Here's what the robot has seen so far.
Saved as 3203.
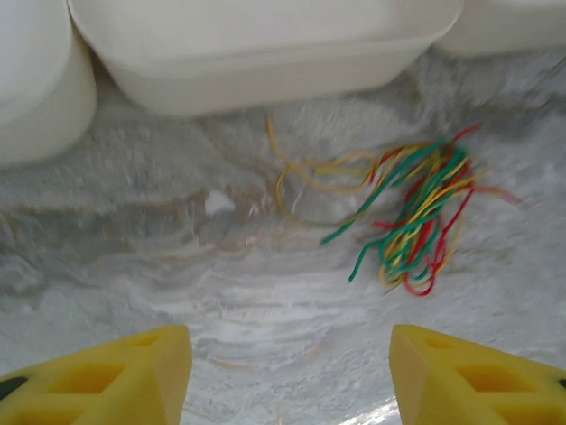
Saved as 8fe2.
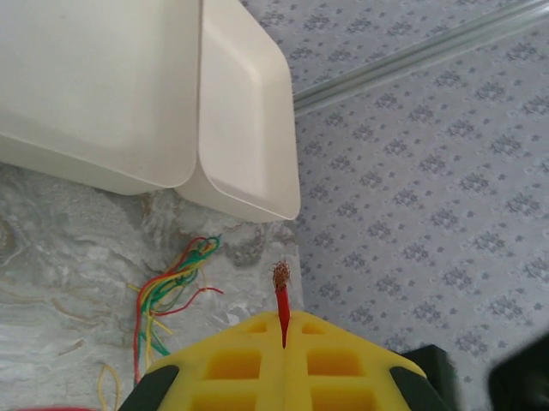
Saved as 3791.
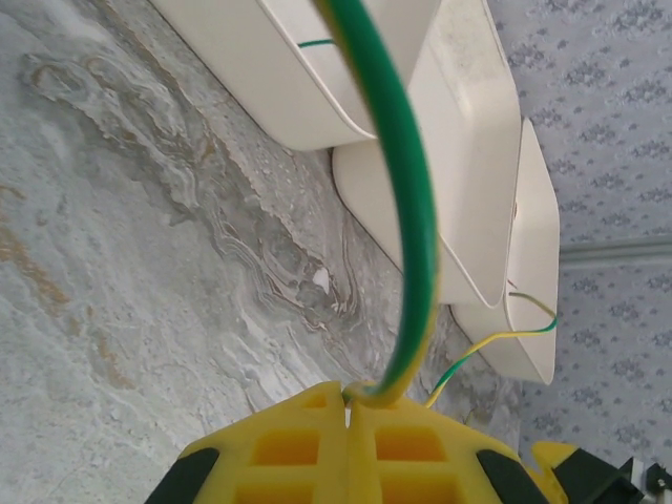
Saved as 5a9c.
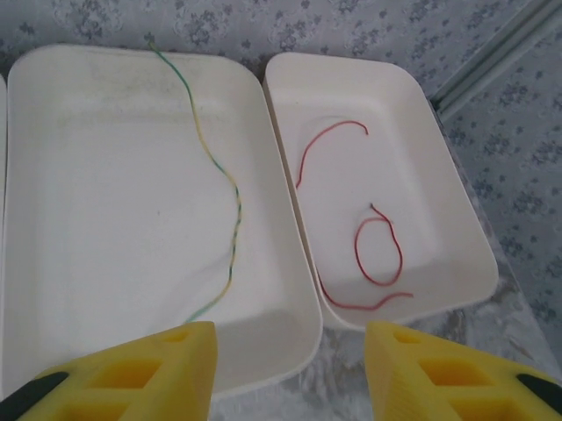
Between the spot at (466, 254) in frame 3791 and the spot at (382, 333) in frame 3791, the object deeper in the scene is the spot at (466, 254) in frame 3791.
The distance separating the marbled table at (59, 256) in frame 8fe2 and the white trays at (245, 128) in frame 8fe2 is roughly 40.6 centimeters.
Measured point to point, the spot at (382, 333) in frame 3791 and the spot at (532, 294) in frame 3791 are 42.0 centimeters apart.
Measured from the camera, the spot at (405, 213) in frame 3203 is 27.7 centimeters away.
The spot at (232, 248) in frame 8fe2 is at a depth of 54.2 centimeters.
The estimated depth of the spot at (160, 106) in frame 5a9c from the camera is 44.3 centimeters.
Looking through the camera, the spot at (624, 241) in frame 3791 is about 83.0 centimeters away.
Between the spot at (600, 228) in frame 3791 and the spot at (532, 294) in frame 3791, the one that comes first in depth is the spot at (532, 294) in frame 3791.
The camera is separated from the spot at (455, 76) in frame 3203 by 32.5 centimeters.
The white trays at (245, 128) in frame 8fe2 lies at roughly 64.3 centimeters from the camera.
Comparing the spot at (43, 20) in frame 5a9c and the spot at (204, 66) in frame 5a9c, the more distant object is the spot at (204, 66) in frame 5a9c.
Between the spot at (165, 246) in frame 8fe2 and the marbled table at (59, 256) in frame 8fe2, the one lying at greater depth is the spot at (165, 246) in frame 8fe2.
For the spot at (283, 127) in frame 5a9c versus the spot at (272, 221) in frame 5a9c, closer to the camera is the spot at (272, 221) in frame 5a9c.
